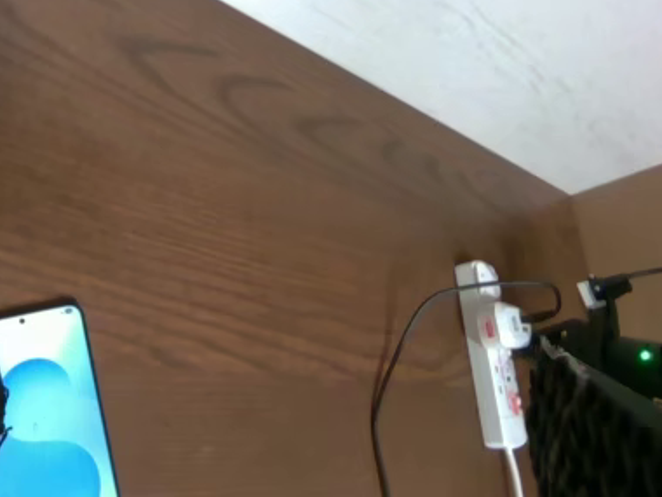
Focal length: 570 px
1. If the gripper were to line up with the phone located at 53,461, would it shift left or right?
Left, I think.
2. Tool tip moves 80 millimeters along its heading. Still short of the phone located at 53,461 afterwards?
yep
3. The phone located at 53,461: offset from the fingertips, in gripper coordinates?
The gripper should go 125 millimeters left, 206 millimeters down and 143 millimeters forward.
